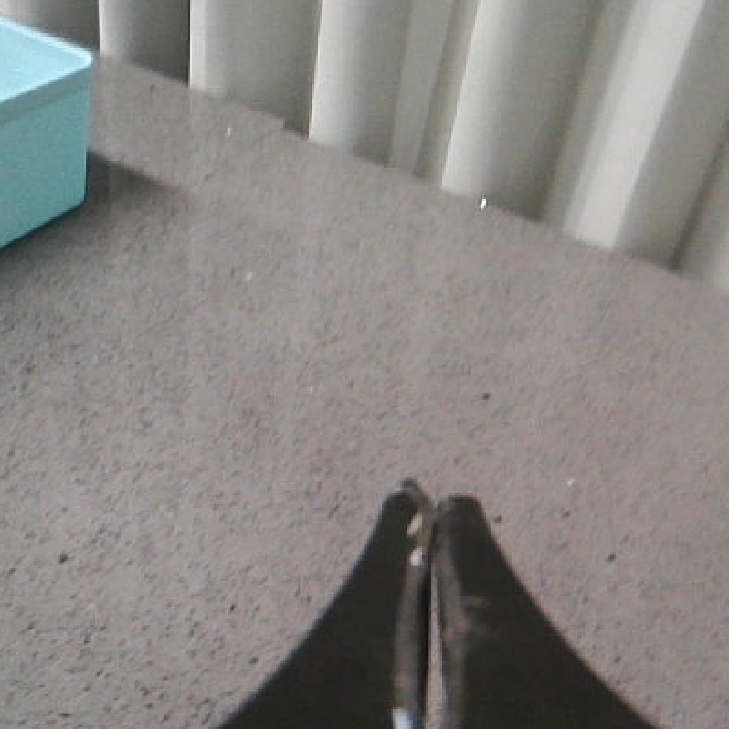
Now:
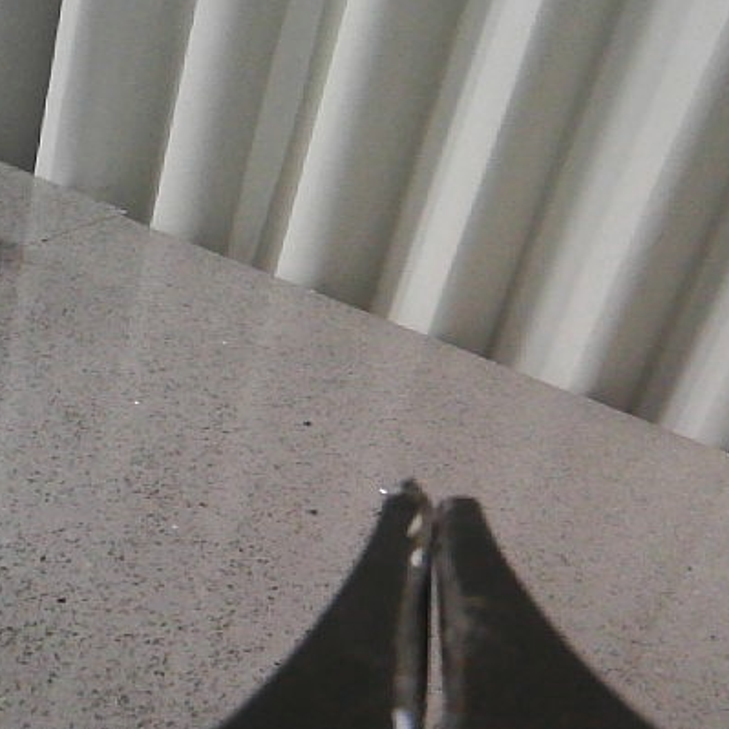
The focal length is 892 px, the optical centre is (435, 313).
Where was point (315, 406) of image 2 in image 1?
[492, 370]
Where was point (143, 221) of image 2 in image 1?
[302, 132]
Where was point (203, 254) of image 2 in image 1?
[366, 170]
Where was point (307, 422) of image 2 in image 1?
[486, 395]
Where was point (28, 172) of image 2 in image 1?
[182, 84]
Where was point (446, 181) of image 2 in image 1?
[633, 78]
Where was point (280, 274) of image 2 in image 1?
[446, 186]
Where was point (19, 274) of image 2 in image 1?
[185, 229]
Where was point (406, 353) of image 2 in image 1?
[589, 280]
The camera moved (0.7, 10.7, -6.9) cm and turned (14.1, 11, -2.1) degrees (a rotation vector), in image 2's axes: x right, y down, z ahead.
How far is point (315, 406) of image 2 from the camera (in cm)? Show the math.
In image 1: (492, 370)
Lens distortion: small
Without the rotation = (492, 370) rotated by (-14.1, -11, 2.1) degrees = (311, 599)
Parallax in y = 599 - 406 = 193 px
Pixels from centre = 599 - 313 = 286 px
Depth = (focal length * move down - pixels from centre * move ahead) / parallax = (892 * 10.7 - 286 * (-6.9)) / 193 = (9544.4 - (-1973.4)) / 193 = 11517.8 / 193 = 59.7 cm
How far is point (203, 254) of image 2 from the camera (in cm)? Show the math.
In image 1: (366, 170)
Lens distortion: small
Without the rotation = (366, 170) rotated by (-14.1, -11, 2.1) degrees = (191, 385)
Parallax in y = 385 - 254 = 131 px
Pixels from centre = 385 - 313 = 72 px
Depth = (focal length * move down - pixels from centre * move ahead) / parallax = (892 * 10.7 - 72 * (-6.9)) / 131 = (9544.4 - (-496.8)) / 131 = 10041.2 / 131 = 76.7 cm
